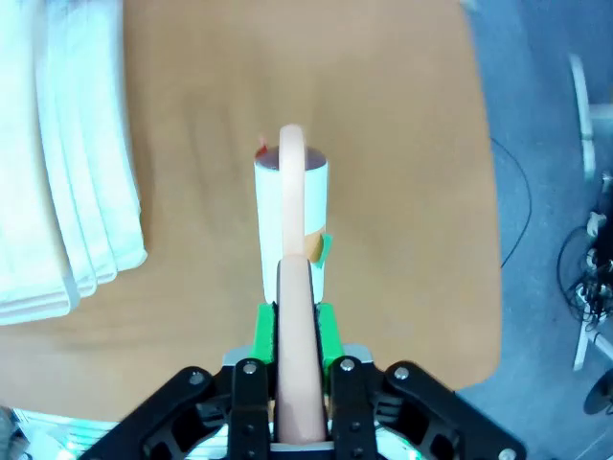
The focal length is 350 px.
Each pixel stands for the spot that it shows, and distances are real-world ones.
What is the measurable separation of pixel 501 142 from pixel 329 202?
980 millimetres

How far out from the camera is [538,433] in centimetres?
138.2

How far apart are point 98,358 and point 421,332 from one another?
0.445m

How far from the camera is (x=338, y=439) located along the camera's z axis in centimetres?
8.0

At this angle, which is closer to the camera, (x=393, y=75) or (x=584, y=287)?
(x=393, y=75)

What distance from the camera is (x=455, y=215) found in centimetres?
34.3

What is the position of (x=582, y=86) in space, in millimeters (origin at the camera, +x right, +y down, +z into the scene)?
(1061, -576, 927)

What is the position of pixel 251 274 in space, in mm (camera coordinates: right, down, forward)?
(-60, 41, 368)

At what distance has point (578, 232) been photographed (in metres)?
1.099

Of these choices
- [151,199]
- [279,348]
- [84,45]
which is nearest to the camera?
[279,348]

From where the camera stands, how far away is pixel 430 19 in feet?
0.951

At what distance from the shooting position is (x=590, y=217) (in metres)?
1.073

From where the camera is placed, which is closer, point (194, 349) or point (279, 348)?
point (279, 348)

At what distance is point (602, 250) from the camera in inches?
40.82

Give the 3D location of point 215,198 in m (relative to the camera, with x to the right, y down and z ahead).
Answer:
(-0.094, -0.039, 0.348)

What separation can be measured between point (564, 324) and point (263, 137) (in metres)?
1.561

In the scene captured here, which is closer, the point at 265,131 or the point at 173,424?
the point at 173,424

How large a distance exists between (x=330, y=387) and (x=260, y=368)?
0.93 inches

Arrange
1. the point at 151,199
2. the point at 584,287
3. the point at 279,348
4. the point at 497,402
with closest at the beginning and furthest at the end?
the point at 279,348, the point at 151,199, the point at 584,287, the point at 497,402

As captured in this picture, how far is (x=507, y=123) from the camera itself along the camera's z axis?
3.313ft

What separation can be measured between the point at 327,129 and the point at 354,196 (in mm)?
72

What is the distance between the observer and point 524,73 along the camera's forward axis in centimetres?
95.8

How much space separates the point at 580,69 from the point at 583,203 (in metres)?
0.540
